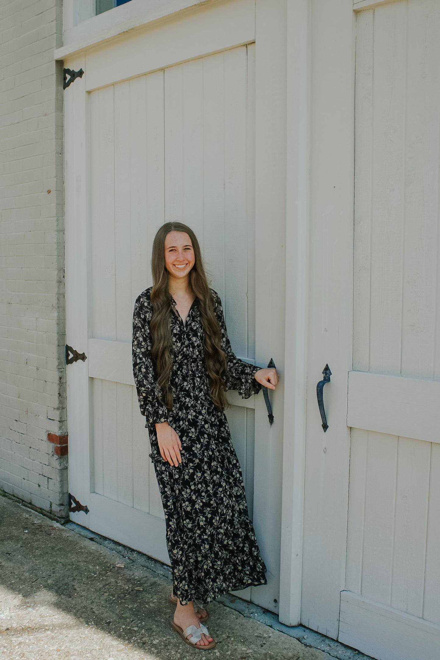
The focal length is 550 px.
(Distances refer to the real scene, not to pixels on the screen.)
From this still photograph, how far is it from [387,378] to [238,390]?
2.09ft

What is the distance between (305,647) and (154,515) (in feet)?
3.38

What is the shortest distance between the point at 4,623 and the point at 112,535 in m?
0.84

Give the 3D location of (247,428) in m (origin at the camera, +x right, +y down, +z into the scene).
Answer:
(0.12, 0.45, 2.48)

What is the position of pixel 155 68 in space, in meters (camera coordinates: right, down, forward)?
(-0.32, -1.29, 2.70)

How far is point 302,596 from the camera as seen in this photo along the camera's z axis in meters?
2.29

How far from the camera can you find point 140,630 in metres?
2.27

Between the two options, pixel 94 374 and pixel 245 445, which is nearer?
pixel 245 445

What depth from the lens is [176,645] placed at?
2186 millimetres

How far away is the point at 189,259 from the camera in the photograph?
90.4 inches

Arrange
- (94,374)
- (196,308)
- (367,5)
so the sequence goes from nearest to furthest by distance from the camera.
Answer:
(367,5) → (196,308) → (94,374)

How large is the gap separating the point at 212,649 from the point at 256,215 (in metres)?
1.77

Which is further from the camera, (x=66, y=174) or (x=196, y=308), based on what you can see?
(x=66, y=174)

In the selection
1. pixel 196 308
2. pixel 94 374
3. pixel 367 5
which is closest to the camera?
pixel 367 5

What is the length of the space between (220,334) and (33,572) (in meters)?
1.57

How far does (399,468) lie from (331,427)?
293 millimetres

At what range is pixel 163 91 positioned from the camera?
2.70 meters

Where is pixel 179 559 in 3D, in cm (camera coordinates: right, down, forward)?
(-17, 93, 222)

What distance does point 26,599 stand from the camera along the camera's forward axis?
2504mm

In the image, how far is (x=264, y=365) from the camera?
2.36 meters

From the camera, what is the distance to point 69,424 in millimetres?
3307

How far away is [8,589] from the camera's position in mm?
2588

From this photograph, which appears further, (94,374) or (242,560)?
(94,374)
